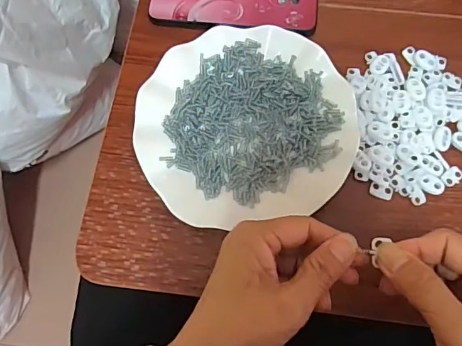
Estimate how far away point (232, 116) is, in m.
0.375
